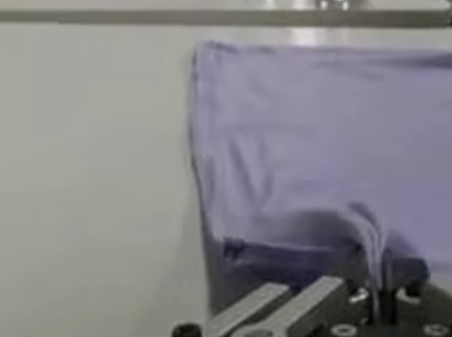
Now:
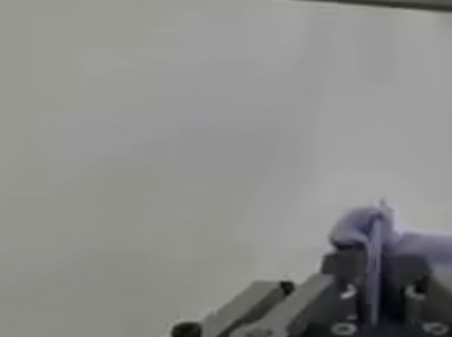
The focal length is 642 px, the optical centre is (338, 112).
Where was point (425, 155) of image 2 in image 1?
[295, 84]
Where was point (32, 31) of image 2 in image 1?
[69, 51]
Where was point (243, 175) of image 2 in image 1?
[199, 98]
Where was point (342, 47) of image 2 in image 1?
[254, 45]
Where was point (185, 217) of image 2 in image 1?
[170, 114]
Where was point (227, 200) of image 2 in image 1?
[191, 107]
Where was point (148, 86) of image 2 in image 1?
[143, 68]
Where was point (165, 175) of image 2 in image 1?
[158, 101]
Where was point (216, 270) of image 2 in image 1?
[187, 129]
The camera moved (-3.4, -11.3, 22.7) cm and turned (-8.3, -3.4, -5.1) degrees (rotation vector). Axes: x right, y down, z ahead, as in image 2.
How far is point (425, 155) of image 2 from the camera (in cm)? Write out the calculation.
Same point in image 1: (295, 84)
Lens distortion: small
Corrected for the turn = (295, 84) rotated by (8.3, 3.4, 5.1) degrees = (340, -12)
Parallax in y = -12 - 155 = -167 px
Pixels from centre = -12 - 112 = -124 px
Depth = (focal length * move down - pixels from centre * move ahead) / parallax = (642 * (-11.3) - (-124) * 22.7) / (-167) = (-7254.6 - (-2814.8)) / (-167) = -4439.8 / (-167) = 26.6 cm
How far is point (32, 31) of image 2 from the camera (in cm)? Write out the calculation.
Same point in image 1: (69, 51)
Lens distortion: small
Corrected for the turn = (69, 51) rotated by (8.3, 3.4, 5.1) degrees = (117, -65)
Parallax in y = -65 - 31 = -96 px
Pixels from centre = -65 - 112 = -177 px
Depth = (focal length * move down - pixels from centre * move ahead) / parallax = (642 * (-11.3) - (-177) * 22.7) / (-96) = (-7254.6 - (-4017.9)) / (-96) = -3236.7 / (-96) = 33.7 cm
